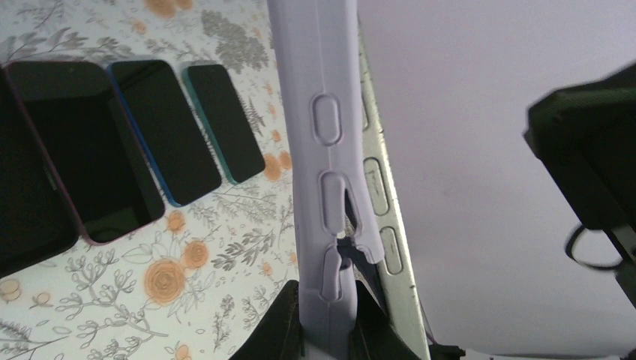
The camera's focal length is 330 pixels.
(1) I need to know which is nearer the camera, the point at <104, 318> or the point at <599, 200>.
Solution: point at <599, 200>
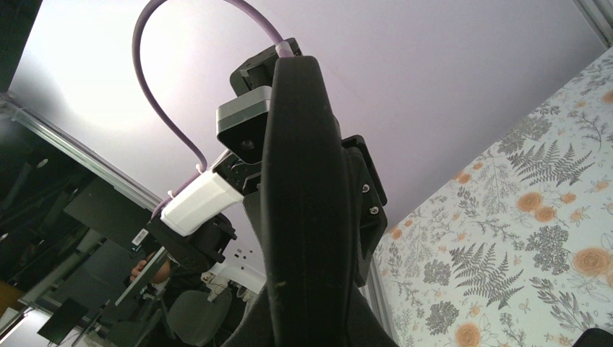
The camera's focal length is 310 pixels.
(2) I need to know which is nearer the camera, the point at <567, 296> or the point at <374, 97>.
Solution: point at <567, 296>
